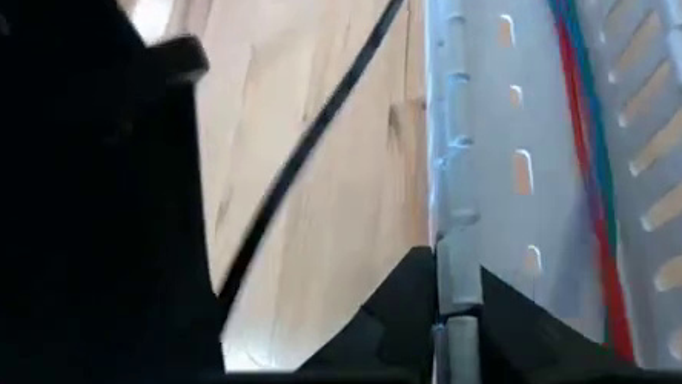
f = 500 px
- Note to self: check how much farther the spot at pixel (x=656, y=29) is from the camera than the spot at pixel (x=65, y=314).
- 62 millimetres
- Who's farther from the camera here, the spot at pixel (x=366, y=40) or the spot at pixel (x=569, y=309)?
- The spot at pixel (x=366, y=40)
- Depth reading at the spot at pixel (x=629, y=324)?
- 129 millimetres
- how far away is the spot at pixel (x=678, y=146) from the camera in this shot
- 129 millimetres
- So how far is the spot at pixel (x=366, y=40) from the spot at pixel (x=656, y=29)?
- 122 millimetres
- What's the as-the-crow-flies distance from the spot at pixel (x=65, y=314) to the spot at pixel (x=678, y=146)?
- 147 millimetres
- How far back from the lens is the spot at pixel (x=625, y=180)?
- 141 millimetres
